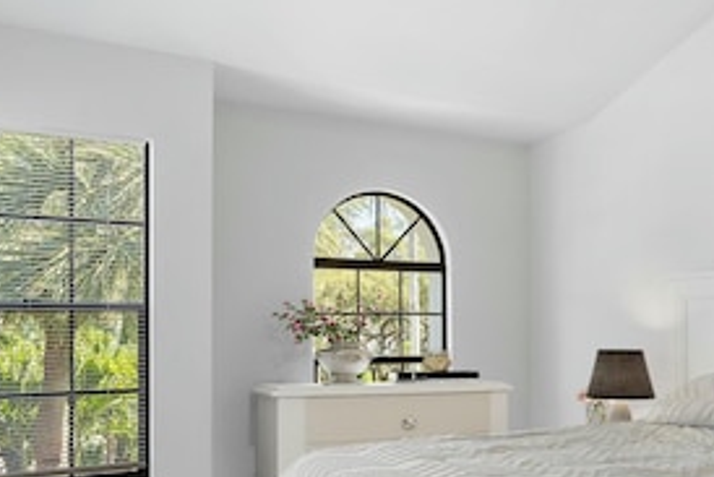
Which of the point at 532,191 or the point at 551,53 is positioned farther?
the point at 532,191

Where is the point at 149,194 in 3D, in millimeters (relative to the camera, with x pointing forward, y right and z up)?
(4218, -919, 191)

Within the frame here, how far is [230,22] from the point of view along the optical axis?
4063mm

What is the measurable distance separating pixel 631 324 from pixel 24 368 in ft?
10.0

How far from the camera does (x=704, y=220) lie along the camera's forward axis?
414 cm

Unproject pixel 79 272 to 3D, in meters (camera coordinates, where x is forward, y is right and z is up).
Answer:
(4.14, -1.21, -0.17)

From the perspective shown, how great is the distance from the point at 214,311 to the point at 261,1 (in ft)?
5.60

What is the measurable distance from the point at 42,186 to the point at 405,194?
2.04 meters

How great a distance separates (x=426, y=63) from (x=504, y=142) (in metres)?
1.33

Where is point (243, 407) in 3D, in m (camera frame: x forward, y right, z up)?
(4.79, -0.60, -0.95)

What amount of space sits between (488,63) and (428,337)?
1.83 metres

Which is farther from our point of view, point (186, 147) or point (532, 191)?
point (532, 191)

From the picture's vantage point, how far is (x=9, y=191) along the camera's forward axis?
4.07 m

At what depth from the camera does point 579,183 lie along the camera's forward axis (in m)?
5.16

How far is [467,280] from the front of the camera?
17.7 feet

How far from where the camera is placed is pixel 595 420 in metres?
3.99

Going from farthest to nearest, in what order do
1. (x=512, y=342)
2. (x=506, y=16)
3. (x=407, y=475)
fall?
(x=512, y=342) → (x=506, y=16) → (x=407, y=475)

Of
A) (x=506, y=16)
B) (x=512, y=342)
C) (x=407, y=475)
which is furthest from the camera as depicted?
(x=512, y=342)

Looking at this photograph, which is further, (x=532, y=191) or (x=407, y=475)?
(x=532, y=191)

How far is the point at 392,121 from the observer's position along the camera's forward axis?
5.17 meters

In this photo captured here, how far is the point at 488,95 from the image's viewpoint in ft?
15.7

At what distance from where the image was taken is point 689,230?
424cm

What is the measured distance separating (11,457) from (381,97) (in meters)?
2.50
